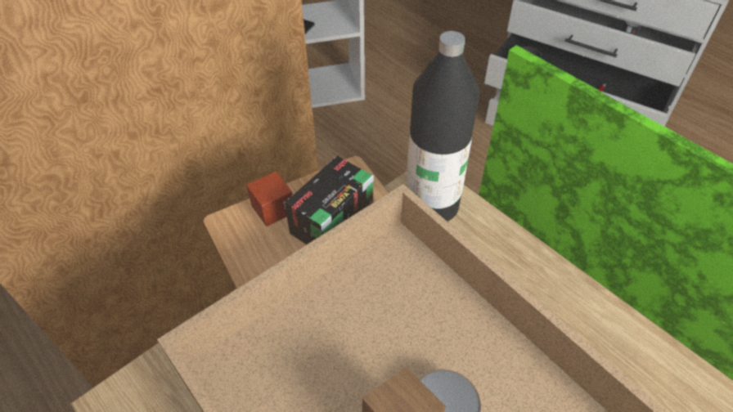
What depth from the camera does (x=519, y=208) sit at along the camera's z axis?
1241 millimetres

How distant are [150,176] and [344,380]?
55.9 centimetres

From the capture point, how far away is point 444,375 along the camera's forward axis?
72.6 centimetres

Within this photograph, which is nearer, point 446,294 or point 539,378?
point 539,378

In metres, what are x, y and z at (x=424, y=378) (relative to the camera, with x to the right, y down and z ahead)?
(0.072, 0.211, 0.725)

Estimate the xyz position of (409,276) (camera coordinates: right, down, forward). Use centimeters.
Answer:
(6.3, 10.3, 86.1)

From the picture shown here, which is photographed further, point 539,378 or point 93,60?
point 93,60

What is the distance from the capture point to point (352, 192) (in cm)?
86.8

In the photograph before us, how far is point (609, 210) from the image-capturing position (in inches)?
41.33

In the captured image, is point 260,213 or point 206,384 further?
point 260,213

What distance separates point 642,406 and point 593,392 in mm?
72

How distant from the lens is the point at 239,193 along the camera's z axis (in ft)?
4.19

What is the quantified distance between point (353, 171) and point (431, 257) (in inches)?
6.93

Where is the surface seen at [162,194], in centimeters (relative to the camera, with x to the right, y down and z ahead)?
(-38.8, -2.3, 112.3)

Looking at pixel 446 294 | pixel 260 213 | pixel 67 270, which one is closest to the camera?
pixel 446 294

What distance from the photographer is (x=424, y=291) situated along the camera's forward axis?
2.771 feet

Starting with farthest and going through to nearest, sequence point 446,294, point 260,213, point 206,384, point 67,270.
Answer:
point 67,270 → point 260,213 → point 446,294 → point 206,384

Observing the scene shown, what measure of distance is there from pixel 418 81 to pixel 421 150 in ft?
0.32

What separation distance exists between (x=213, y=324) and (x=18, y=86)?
0.43m

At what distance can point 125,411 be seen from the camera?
2.427ft

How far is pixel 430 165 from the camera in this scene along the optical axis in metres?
0.83

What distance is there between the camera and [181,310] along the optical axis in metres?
1.38

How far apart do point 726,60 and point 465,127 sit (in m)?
2.11
